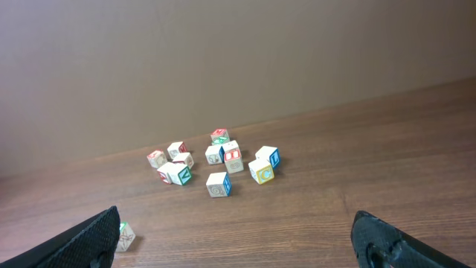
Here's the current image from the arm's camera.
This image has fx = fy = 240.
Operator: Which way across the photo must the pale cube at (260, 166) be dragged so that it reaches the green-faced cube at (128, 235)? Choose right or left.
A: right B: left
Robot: B
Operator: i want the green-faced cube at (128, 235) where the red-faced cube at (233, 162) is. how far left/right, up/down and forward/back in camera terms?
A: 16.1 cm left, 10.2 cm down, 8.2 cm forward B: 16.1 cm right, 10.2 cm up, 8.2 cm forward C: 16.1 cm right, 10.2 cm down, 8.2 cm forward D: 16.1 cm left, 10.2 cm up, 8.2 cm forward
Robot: B
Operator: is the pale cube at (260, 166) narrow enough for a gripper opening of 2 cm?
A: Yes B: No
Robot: B
